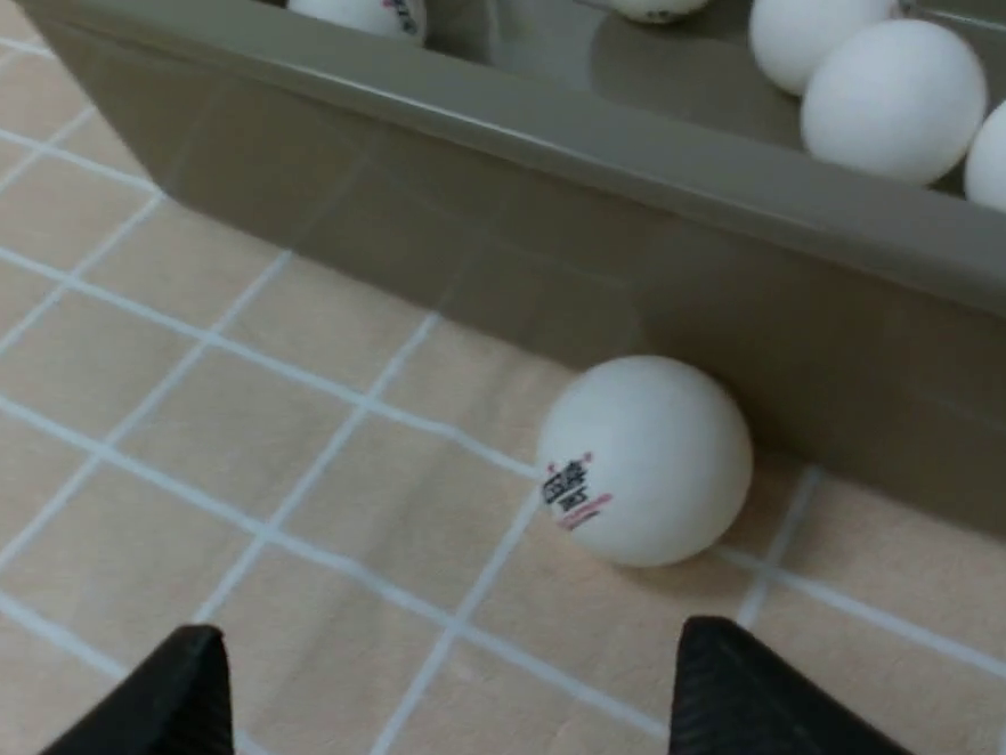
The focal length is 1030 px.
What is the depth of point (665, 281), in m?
0.183
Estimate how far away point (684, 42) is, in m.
0.313
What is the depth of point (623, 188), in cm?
15.2
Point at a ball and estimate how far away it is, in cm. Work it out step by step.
Position in the image: (646, 457)
Endpoints: (569, 386), (718, 535)
Span in pixels = √((718 - 569)² + (535 - 386)²) = 211 px
Physical span ≈ 3.9 cm
Distance = focal length × physical span / span in pixels = 1030 × 3.9 / 211 = 19.0 cm
